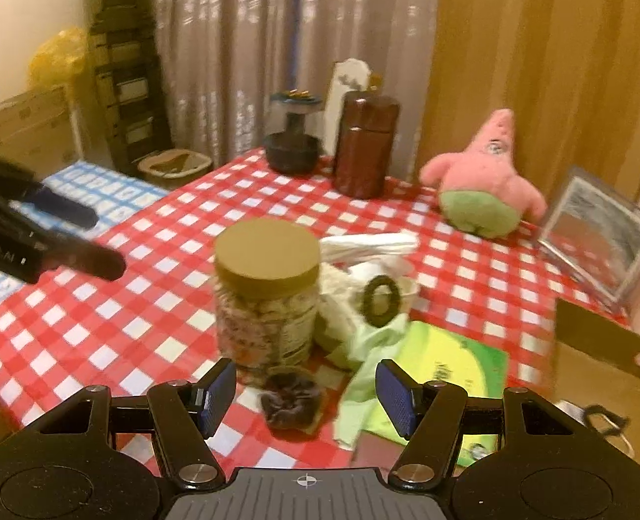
1. Can you tell how far the spot at pixel 39,196 is from the camera in cm? Format: JSON
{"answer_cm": 18.7}
2. depth of the spot at pixel 326,222
I need it in cm. Format: JSON
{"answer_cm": 62.0}
3. Check if the spot at pixel 515,297 is closer to camera than the spot at pixel 298,437. Format: JSON
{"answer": false}
4. How far does the spot at pixel 322,25 lie from the point of view of this shot in cm? Format: JSON
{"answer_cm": 148.3}
